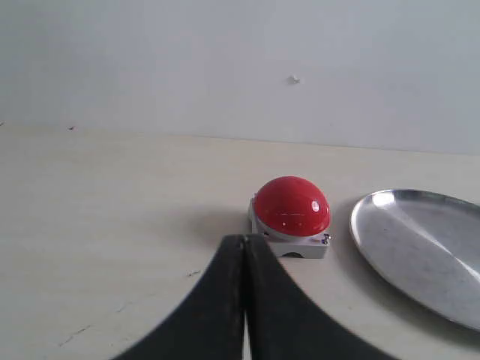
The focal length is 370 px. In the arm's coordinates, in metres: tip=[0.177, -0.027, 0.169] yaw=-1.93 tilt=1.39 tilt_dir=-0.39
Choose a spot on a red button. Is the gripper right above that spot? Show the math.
Red button: pixel (292, 206)
Where the gripper would land: below the picture
Offset right in the picture ≈ 0.075 m
Offset up in the picture ≈ 0.226 m
Picture right, in the arm's axes = (cos(yaw), sin(yaw)) = (cos(-1.93), sin(-1.93)) = (-0.352, -0.936)
Picture up, in the arm's axes = (-sin(yaw), cos(yaw)) = (0.936, -0.352)
Move = offset right · picture right + offset up · picture up = 0.075 · (-0.352, -0.936) + 0.226 · (0.936, -0.352) = (0.185, -0.150) m
Target = tip + move = (0.177, -0.027) + (0.185, -0.150) = (0.362, -0.177) m
Length of the move = √(0.185² + (-0.150)²) = 0.238 m
Lined up (within 0.02 m)? 0.238 ≥ 0.02, so no
